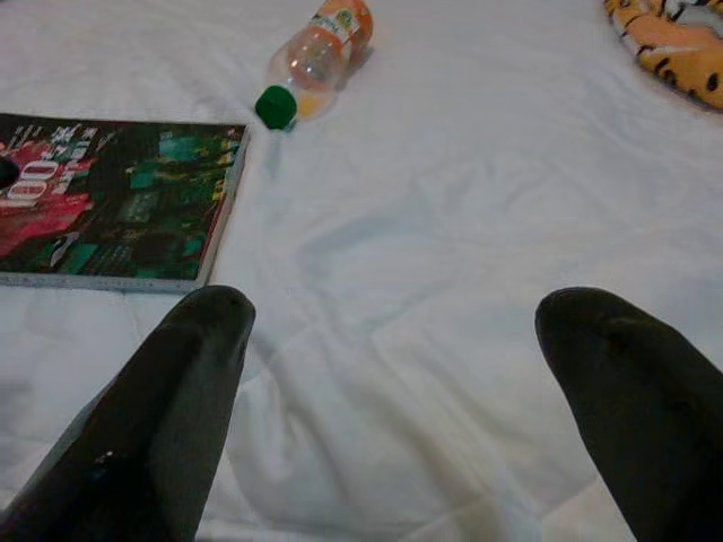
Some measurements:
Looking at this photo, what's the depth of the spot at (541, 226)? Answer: 30.6 cm
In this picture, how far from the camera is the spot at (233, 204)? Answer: 30.8 cm
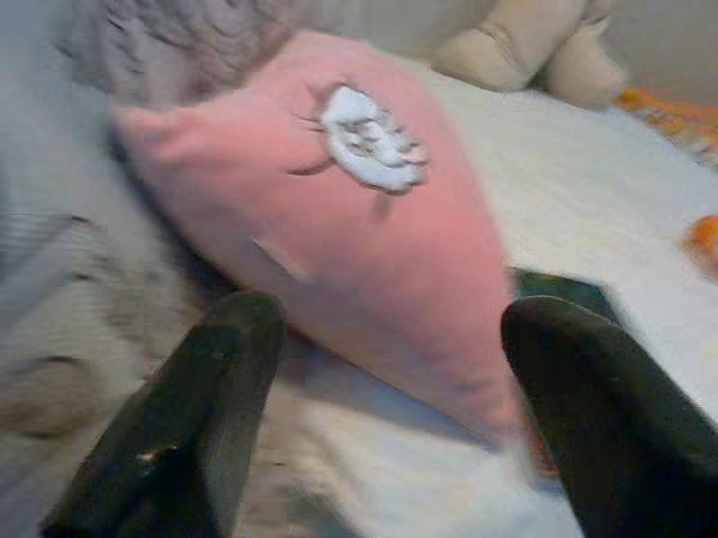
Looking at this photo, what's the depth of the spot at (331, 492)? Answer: 27.0 cm
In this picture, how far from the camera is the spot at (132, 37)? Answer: 20.6 cm
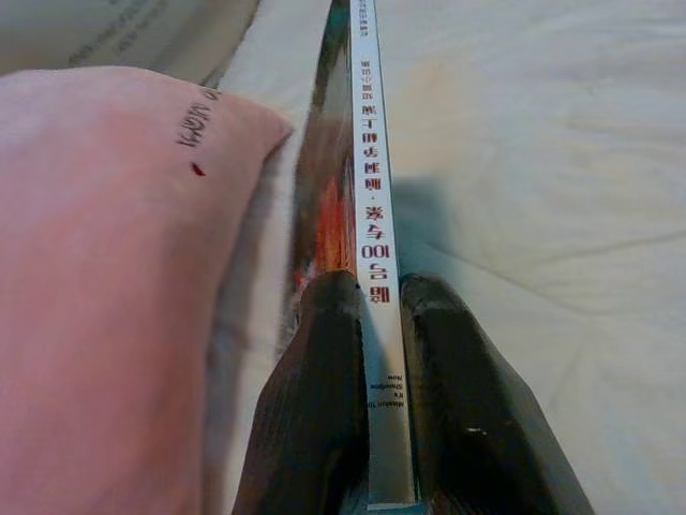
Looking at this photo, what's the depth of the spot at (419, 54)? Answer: 41.2 cm
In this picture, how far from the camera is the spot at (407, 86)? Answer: 38.6 cm
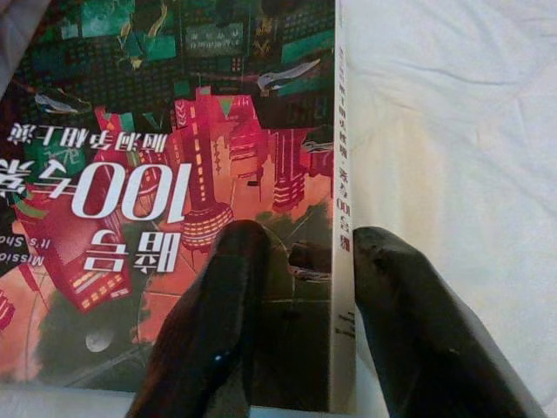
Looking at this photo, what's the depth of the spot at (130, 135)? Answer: 13.4 cm
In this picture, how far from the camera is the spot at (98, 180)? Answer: 12.6 cm
